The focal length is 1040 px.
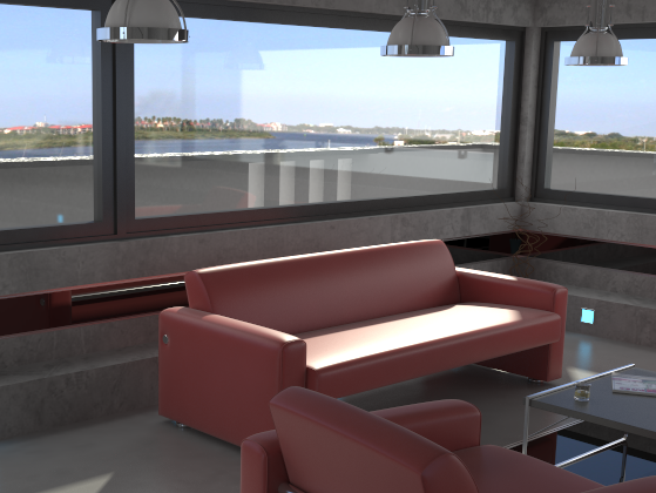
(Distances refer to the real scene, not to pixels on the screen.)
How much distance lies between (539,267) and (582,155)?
40.0 inches

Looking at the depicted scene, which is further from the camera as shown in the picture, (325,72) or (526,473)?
(325,72)

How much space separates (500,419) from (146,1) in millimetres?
3326

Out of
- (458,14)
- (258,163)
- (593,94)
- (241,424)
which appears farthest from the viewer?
(593,94)

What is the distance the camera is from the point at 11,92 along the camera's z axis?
5.82 meters

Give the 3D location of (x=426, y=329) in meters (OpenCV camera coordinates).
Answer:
(0.58, 0.49, 6.18)

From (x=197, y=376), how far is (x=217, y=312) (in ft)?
1.32

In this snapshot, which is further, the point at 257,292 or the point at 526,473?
the point at 257,292

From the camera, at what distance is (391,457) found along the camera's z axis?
3.02 m

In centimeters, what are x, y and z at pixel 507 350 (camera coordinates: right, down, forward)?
(108, 63, 641)

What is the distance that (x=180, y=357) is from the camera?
18.7 ft

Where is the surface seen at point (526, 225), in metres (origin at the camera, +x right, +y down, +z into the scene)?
(1.73, -0.17, 9.35)

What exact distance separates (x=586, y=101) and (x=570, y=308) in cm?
178

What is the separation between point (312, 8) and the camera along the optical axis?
289 inches

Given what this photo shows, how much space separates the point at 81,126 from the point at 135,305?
116 centimetres

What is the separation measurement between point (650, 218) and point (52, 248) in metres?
4.89

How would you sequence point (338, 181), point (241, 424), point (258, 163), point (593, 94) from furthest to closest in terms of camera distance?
point (593, 94)
point (338, 181)
point (258, 163)
point (241, 424)

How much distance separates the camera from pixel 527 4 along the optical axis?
9.03 metres

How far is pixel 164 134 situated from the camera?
6.63 m

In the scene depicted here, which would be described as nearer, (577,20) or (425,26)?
(425,26)

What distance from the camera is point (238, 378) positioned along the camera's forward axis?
5.35m

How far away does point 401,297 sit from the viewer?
690 cm

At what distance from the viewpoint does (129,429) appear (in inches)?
227
